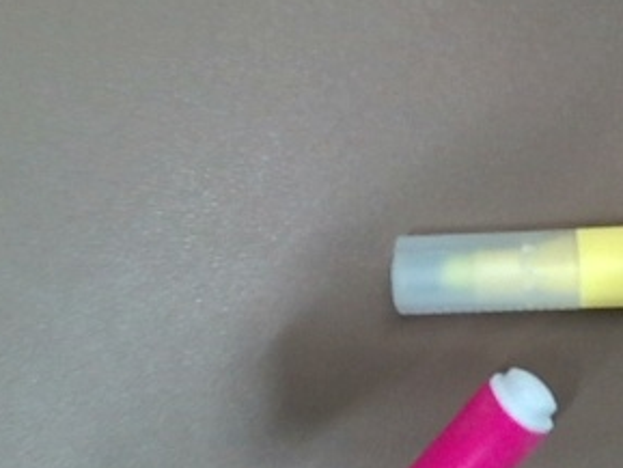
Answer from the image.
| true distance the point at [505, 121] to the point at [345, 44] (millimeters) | 35 |
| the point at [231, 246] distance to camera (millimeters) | 180 |
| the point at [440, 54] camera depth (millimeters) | 162 |
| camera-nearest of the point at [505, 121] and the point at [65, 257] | point at [505, 121] |
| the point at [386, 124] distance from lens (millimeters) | 167 |
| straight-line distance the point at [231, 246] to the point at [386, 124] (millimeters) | 42 |
